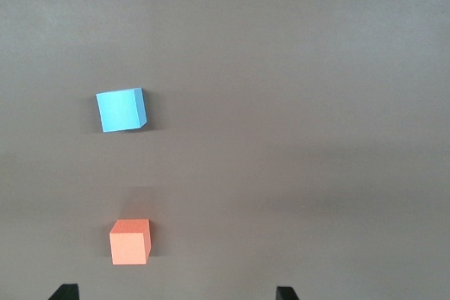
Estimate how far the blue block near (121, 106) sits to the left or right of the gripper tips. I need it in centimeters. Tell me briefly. Maybe 11.2 cm left.
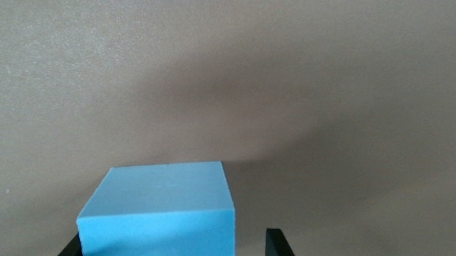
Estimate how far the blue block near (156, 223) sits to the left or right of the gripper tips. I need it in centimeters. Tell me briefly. Maybe 0.8 cm left.
